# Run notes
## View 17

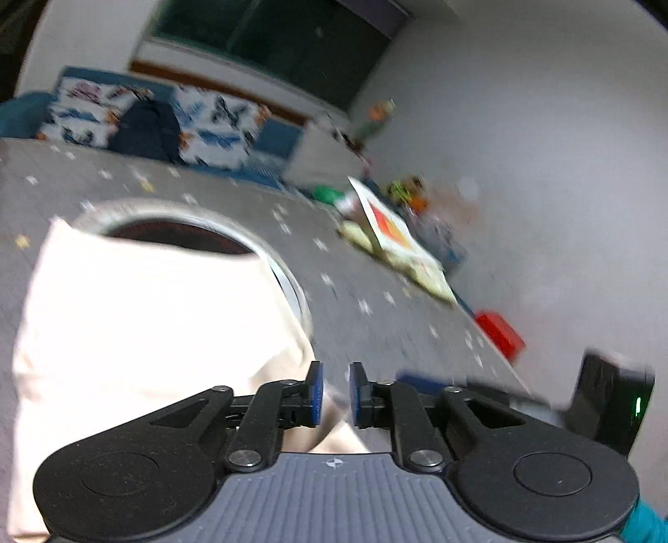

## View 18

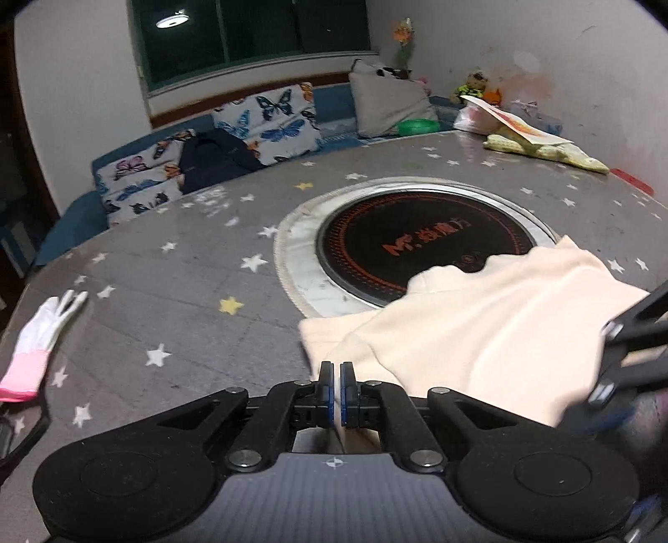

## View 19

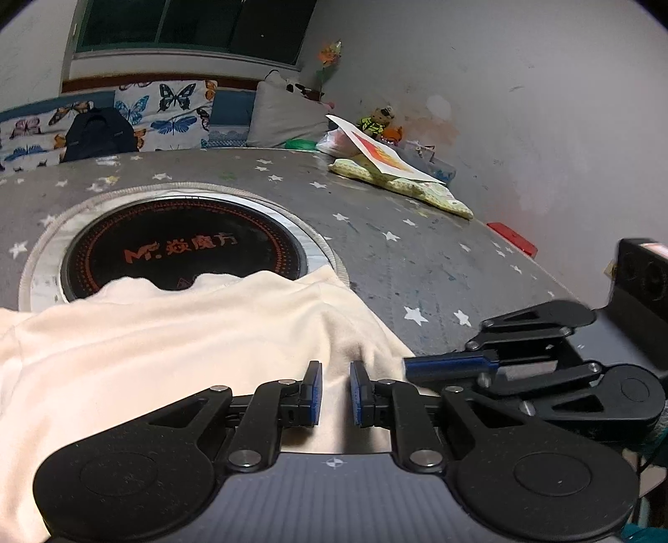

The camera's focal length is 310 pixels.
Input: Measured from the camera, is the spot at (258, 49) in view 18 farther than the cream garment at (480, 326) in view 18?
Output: yes
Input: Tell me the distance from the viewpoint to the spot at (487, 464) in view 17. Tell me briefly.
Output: Estimated at 0.05 m.
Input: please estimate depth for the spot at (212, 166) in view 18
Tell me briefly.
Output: 1.26 m from the camera.
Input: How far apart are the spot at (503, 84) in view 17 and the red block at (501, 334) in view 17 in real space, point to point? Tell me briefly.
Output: Straight line: 1.67 m.
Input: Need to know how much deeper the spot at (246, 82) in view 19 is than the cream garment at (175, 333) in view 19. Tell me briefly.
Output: My estimate is 1.49 m.
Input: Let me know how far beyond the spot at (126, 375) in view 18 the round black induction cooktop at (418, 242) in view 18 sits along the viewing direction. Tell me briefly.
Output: Roughly 0.11 m.
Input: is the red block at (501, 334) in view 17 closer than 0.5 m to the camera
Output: no
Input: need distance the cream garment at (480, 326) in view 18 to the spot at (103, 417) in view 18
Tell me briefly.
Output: I get 0.28 m.
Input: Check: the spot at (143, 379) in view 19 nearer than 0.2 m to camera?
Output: yes
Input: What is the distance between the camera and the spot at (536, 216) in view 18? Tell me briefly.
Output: 0.33 m or so.
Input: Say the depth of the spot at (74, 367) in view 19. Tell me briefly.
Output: The camera is 0.11 m from the spot at (74, 367) in view 19.
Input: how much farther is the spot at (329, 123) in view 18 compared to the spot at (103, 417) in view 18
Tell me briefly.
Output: The spot at (329, 123) in view 18 sits 1.55 m further back.
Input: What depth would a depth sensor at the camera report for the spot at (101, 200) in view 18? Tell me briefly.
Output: About 1.22 m from the camera.
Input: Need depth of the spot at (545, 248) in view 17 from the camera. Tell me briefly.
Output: The camera is 1.37 m from the spot at (545, 248) in view 17.
